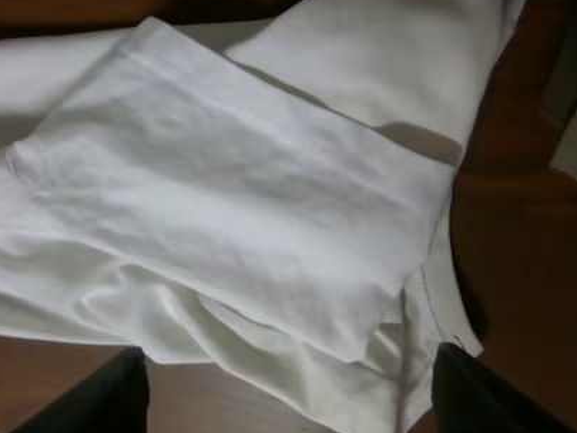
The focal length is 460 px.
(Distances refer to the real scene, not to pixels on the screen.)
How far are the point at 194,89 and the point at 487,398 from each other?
0.536ft

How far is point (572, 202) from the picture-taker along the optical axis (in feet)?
0.675

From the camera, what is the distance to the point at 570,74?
160 millimetres

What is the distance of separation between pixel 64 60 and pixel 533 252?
238 mm

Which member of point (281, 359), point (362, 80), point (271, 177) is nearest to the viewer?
point (362, 80)

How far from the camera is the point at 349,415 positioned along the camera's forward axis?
24.4 centimetres

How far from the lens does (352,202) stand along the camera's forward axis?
19.9cm

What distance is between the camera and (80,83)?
210mm

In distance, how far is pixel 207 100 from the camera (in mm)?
194

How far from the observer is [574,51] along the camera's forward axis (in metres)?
0.157

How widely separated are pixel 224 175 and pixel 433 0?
108 mm

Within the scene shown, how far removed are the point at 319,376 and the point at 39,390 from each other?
0.695ft

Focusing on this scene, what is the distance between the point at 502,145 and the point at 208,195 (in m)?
0.131

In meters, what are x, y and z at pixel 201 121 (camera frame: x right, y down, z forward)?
(-0.037, -0.040, 0.197)

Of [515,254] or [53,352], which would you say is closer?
[515,254]

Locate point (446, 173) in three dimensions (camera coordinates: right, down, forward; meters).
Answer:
(0.065, -0.018, 0.191)

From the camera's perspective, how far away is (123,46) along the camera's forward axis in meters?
0.202

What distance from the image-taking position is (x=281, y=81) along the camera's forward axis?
18.5 cm

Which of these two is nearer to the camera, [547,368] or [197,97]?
[197,97]

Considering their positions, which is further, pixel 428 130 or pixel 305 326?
pixel 305 326

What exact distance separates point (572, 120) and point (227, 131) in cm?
12.8

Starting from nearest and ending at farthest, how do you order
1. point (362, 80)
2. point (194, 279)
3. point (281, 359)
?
point (362, 80) → point (194, 279) → point (281, 359)

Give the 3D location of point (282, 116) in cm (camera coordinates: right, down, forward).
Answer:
(-0.2, -4.1, 19.0)
